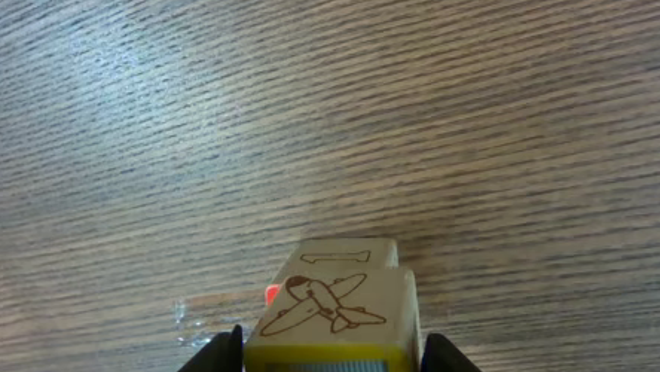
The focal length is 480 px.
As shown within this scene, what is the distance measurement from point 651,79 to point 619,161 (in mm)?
21

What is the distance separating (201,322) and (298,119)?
0.251 feet

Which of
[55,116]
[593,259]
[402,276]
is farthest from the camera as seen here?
[55,116]

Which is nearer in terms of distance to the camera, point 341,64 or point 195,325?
point 341,64

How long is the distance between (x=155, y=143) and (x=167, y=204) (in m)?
0.02

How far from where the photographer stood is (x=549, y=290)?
5.28 inches

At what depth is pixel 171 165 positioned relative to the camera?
149 mm

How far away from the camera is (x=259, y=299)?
0.506 ft

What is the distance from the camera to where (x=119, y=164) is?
15.2cm

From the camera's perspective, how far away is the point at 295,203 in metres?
0.14

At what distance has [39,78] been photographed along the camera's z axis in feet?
0.49

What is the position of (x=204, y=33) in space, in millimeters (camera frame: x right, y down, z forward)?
(-36, -43, 136)

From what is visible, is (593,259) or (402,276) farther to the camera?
(593,259)

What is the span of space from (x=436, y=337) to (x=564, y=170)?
6.3 cm

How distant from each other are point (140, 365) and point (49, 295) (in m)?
0.04

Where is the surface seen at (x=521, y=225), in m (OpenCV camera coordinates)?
(0.052, 0.011, 0.131)

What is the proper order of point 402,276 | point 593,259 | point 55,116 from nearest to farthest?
1. point 402,276
2. point 593,259
3. point 55,116

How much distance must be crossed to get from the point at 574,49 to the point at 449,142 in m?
0.04

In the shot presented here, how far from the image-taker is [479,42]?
0.399 ft

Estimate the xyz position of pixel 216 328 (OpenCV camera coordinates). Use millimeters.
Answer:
(-38, 47, 161)

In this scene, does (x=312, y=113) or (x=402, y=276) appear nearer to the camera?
(x=402, y=276)

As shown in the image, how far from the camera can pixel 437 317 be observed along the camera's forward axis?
143 mm

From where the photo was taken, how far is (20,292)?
0.573ft
